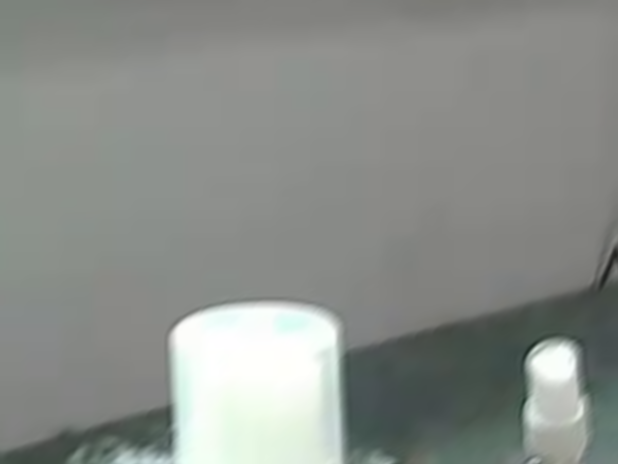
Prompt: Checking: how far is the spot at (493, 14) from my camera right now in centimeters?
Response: 62.5 centimeters.

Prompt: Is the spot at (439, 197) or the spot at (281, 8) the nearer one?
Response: The spot at (281, 8).

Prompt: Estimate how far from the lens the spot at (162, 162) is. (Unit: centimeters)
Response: 53.7 centimeters.

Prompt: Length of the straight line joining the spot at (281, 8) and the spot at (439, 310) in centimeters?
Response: 25.5 centimeters.

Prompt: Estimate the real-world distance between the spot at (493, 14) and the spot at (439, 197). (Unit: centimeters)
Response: 11.4 centimeters.

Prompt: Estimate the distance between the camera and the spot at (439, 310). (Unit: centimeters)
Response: 70.1 centimeters.

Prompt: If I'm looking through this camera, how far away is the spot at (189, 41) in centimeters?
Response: 52.0 centimeters.

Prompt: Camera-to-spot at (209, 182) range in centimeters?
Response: 55.8 centimeters.

